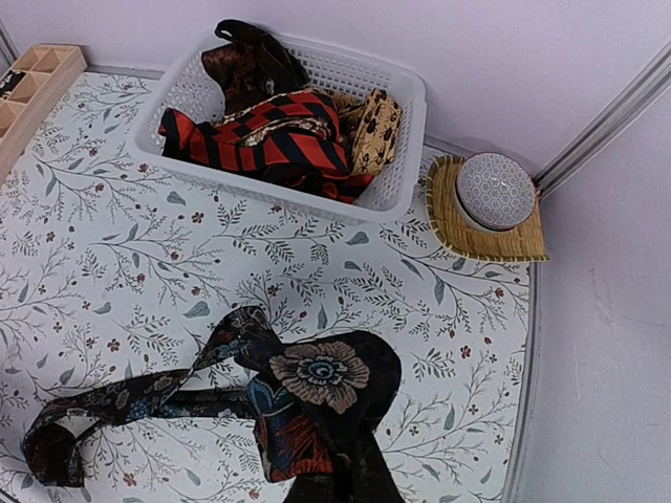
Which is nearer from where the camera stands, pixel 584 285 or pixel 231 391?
pixel 231 391

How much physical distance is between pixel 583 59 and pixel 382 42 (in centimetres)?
28.5

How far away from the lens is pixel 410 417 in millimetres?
400

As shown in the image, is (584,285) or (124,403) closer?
(124,403)

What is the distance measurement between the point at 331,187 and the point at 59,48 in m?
0.623

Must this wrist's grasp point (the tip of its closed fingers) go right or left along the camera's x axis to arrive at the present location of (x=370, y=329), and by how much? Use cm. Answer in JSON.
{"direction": "right", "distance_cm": 4.0}

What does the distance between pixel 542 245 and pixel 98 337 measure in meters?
0.640

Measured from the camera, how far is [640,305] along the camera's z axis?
0.325 meters

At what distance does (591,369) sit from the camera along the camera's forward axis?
37.7cm

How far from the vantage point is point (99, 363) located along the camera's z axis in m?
0.361

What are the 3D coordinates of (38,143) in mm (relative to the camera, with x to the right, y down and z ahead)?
(-519, -184, 451)

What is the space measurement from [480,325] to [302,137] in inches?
13.25

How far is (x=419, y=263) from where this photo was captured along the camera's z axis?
0.477 meters

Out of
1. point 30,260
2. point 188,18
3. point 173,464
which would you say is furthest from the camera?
point 188,18

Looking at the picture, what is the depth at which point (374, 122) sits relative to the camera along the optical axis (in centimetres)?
44.8

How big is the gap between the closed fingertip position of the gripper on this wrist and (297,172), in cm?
33.0

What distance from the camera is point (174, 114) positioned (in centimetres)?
39.6

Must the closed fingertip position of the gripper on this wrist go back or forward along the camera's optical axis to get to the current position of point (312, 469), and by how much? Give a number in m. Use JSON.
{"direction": "back", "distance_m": 0.027}

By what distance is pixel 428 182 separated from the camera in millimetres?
485

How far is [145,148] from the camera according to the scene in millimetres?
369

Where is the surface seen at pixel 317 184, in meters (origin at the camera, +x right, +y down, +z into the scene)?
(-0.025, -0.079, 0.434)

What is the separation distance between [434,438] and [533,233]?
33.6cm

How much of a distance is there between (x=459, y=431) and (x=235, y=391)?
284 mm

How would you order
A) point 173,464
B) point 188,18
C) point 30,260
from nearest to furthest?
point 173,464 → point 30,260 → point 188,18

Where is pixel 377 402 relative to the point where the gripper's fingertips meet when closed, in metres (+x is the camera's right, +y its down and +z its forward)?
(0.011, -0.006, 0.006)

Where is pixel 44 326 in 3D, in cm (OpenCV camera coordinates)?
(-39.2, 10.3, 36.0)

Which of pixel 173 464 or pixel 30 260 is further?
pixel 30 260
